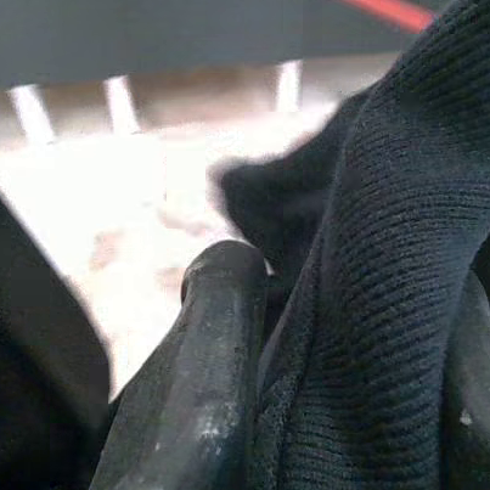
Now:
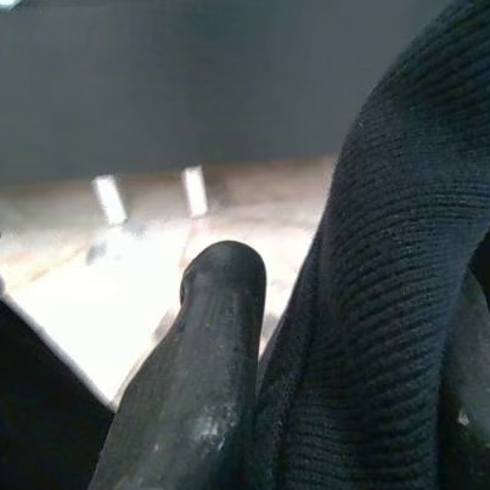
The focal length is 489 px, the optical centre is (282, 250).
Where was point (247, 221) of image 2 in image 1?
[175, 139]
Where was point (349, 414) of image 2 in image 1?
on the gripper
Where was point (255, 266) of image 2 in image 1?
on the gripper
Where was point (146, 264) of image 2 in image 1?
[76, 179]
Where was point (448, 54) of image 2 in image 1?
on the gripper
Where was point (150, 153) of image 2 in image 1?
[73, 60]
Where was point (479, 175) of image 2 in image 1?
on the gripper
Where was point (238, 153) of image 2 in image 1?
[162, 61]
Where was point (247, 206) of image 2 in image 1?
[174, 125]
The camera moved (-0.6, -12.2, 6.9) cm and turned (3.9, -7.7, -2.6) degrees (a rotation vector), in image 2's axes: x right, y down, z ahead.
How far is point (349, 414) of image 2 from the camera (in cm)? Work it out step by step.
Same point in image 1: it moves with the camera, so can't triangulate
Estimated depth ≈ 6.0 cm
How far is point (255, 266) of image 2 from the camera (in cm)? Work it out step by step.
Same point in image 1: it moves with the camera, so can't triangulate
Estimated depth ≈ 8.5 cm
